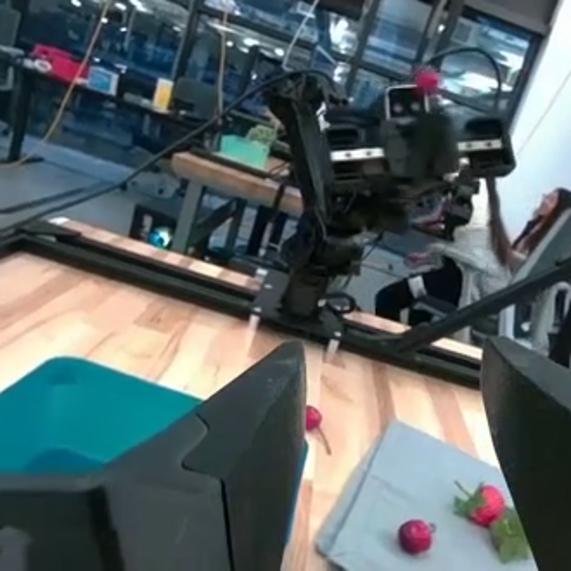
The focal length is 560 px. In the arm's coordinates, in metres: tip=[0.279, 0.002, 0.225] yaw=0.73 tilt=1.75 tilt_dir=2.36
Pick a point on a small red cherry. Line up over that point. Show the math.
Small red cherry: pixel (416, 530)
Going straight down, the gripper lands: below the image
Gap right in the image ≈ 0.112 m
Gap up in the image ≈ 0.263 m
Image right, in the arm's axes = (cos(yaw), sin(yaw)) = (cos(0.73), sin(0.73)) = (0.745, 0.667)
Image up, in the arm's axes = (-sin(yaw), cos(yaw)) = (-0.667, 0.745)
Move = gap right × image right + gap up × image up = 0.112 × (0.745, 0.667) + 0.263 × (-0.667, 0.745) = (-0.092, 0.271) m
Target = tip + move = (0.279, 0.002) + (-0.092, 0.271) = (0.187, 0.273) m
Length of the move = √((-0.092)² + 0.271²) = 0.286 m
Already lined up (within 0.02 m)? 0.286 ≥ 0.02, so no
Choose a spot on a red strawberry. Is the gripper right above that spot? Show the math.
Red strawberry: pixel (481, 504)
Going straight down, the gripper lands: below the image
Gap right in the image ≈ 0.178 m
Gap up in the image ≈ 0.323 m
Image right, in the arm's axes = (cos(yaw), sin(yaw)) = (cos(0.73), sin(0.73)) = (0.745, 0.667)
Image up, in the arm's axes = (-sin(yaw), cos(yaw)) = (-0.667, 0.745)
Move = gap right × image right + gap up × image up = 0.178 × (0.745, 0.667) + 0.323 × (-0.667, 0.745) = (-0.083, 0.359) m
Target = tip + move = (0.279, 0.002) + (-0.083, 0.359) = (0.196, 0.361) m
Length of the move = √((-0.083)² + 0.359²) = 0.368 m
Lined up (within 0.02 m)? 0.368 ≥ 0.02, so no
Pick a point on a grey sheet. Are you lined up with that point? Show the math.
Grey sheet: pixel (400, 487)
Going straight down, the gripper lands: below the image
Gap right in the image ≈ 0.113 m
Gap up in the image ≈ 0.338 m
Image right, in the arm's axes = (cos(yaw), sin(yaw)) = (cos(0.73), sin(0.73)) = (0.745, 0.667)
Image up, in the arm's axes = (-sin(yaw), cos(yaw)) = (-0.667, 0.745)
Move = gap right × image right + gap up × image up = 0.113 × (0.745, 0.667) + 0.338 × (-0.667, 0.745) = (-0.141, 0.327) m
Target = tip + move = (0.279, 0.002) + (-0.141, 0.327) = (0.138, 0.329) m
Length of the move = √((-0.141)² + 0.327²) = 0.356 m
Lined up (within 0.02 m)? 0.356 ≥ 0.02, so no
